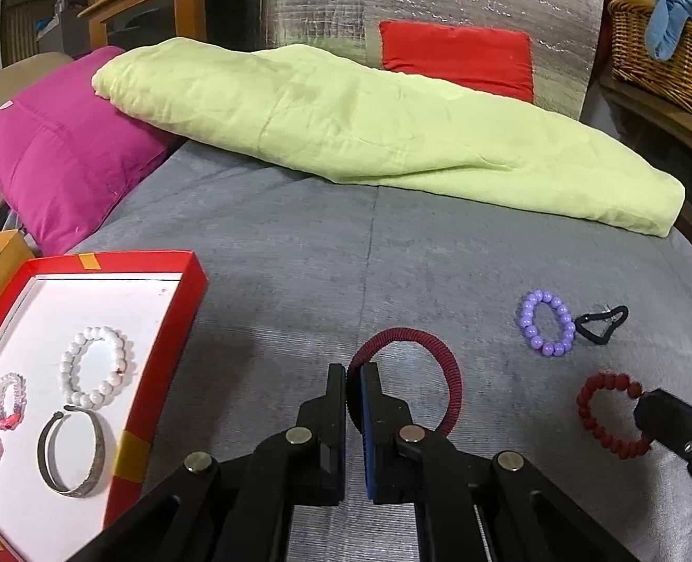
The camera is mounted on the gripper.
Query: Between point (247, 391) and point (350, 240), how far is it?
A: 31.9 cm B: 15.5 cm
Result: B
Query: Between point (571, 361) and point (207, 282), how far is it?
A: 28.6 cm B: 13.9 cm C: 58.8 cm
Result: A
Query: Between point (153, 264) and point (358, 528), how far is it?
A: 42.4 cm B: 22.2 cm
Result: B
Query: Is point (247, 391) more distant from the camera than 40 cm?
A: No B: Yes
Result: A
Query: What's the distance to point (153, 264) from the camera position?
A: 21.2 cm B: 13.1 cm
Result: A
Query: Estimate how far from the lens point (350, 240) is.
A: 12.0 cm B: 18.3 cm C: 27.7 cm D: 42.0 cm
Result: C
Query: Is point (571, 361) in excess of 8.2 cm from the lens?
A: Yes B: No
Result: A
